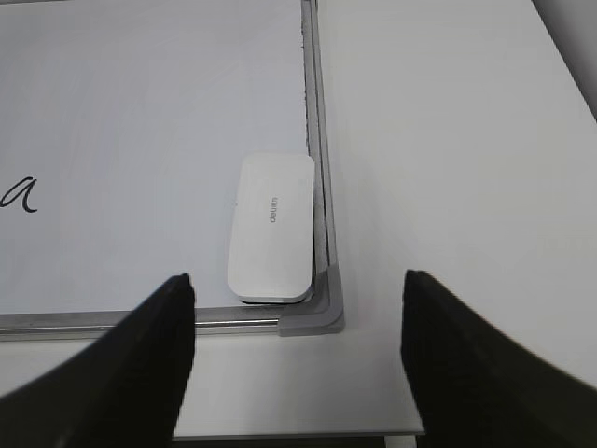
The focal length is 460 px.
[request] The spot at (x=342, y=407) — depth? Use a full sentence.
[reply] The distance from the camera to the spot at (x=342, y=407) is 0.308 m.
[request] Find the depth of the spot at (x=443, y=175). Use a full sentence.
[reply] The camera's distance to the spot at (x=443, y=175) comes out to 0.416 m.
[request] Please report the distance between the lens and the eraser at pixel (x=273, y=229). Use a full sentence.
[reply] The depth of the eraser at pixel (x=273, y=229) is 0.353 m.
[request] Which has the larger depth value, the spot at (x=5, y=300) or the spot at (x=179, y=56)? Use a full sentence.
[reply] Between the spot at (x=5, y=300) and the spot at (x=179, y=56), the more distant from the lens is the spot at (x=179, y=56).
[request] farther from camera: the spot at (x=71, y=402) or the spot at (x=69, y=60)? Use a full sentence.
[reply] Between the spot at (x=71, y=402) and the spot at (x=69, y=60), the one lying at greater depth is the spot at (x=69, y=60).
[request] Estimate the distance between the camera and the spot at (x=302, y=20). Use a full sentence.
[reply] Along the camera's viewing axis, the spot at (x=302, y=20) is 0.555 m out.
